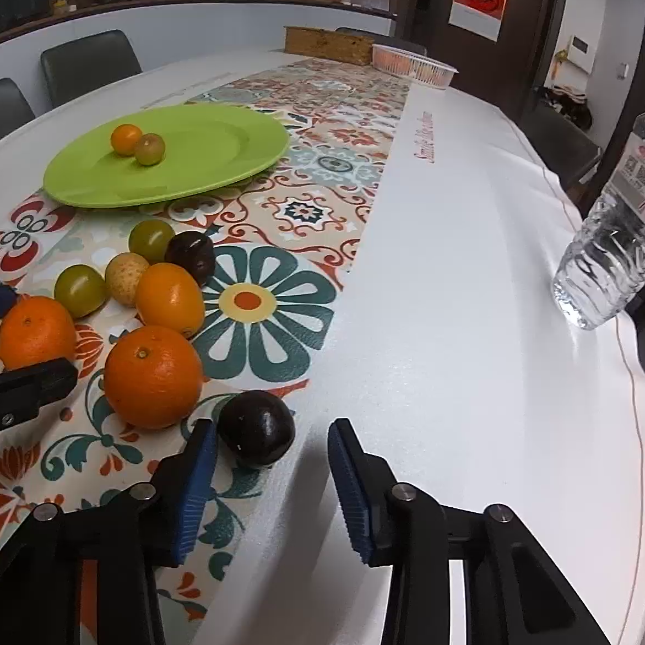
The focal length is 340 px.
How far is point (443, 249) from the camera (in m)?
0.211
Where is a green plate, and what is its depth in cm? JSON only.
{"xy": [212, 139], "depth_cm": 27.7}
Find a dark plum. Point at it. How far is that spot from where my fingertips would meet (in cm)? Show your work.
Where the fingertips would meet: at (275, 429), depth ≈ 12.9 cm
Dark plum: at (257, 425), depth ≈ 11.2 cm
Ahead = object depth - fingertip depth = 11.2 - 12.9 = -1.7 cm
Right of the fingertips ≈ -0.6 cm
Down from the fingertips ≈ -0.6 cm
Distance = √(ahead² + right² + down²) = √((-1.7)² + (-0.6)² + (-0.6)²) = 1.9 cm
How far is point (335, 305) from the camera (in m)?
0.173
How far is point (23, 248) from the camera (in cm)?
19.2
